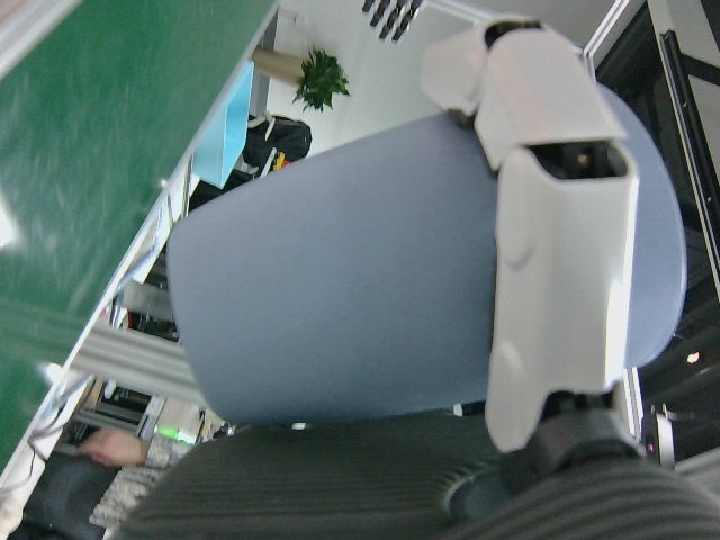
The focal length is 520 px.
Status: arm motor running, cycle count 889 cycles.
What is the depth value of the spot at pixel 263,289? A rough figure will do. Spell it out. -> four inches
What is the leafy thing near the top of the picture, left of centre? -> A green plant
How far is the point at 372,304 to the spot at pixel 263,289? A rough figure will do. Spell it out. -> one inch
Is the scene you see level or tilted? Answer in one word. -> Tilted
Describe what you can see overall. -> The view is tilted, with a large smooth blue-grey object and a white jointed mechanical part filling the middle. A green surface with a pale edge runs along the left, and a plant, a dark bag and assorted clutter are visible in the background. At the lower left, part of a person can be seen.
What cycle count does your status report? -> My status reports a cycle count of 889 cycles.
